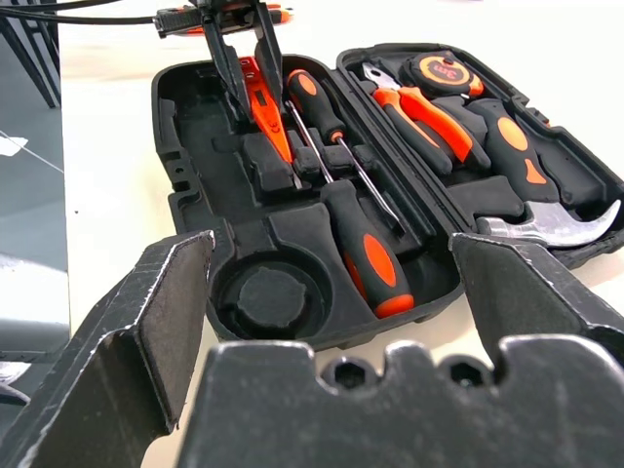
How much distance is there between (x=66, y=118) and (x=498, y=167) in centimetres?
30.9

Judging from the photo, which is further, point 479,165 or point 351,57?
point 351,57

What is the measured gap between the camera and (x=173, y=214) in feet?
0.650

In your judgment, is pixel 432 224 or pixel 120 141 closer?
pixel 432 224

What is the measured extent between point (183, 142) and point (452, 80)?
0.737 ft

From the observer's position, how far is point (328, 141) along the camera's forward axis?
0.882 ft

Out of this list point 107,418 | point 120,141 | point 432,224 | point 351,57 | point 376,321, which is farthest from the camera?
point 351,57

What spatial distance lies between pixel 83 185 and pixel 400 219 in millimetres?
197

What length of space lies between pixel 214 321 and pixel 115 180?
0.134 meters

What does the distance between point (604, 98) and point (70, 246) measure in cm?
48.7

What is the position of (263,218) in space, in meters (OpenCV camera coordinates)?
(-0.026, -0.007, 0.214)

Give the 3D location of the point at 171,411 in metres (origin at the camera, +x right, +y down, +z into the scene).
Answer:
(-0.025, 0.032, 0.067)

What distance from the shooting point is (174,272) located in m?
0.072

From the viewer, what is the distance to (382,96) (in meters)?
0.291

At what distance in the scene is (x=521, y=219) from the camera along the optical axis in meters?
0.234

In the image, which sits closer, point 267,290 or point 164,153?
point 267,290

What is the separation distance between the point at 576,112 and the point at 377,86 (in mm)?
208

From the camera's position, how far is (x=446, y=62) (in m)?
0.338

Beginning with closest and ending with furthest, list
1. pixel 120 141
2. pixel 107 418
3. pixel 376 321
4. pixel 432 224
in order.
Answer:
pixel 107 418 → pixel 376 321 → pixel 432 224 → pixel 120 141

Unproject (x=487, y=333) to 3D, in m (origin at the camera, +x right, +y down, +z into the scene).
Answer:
(0.040, 0.023, 0.086)

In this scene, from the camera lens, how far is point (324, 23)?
43.4cm

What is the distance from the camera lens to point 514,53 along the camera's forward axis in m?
0.440

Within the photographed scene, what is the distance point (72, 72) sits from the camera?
0.319m
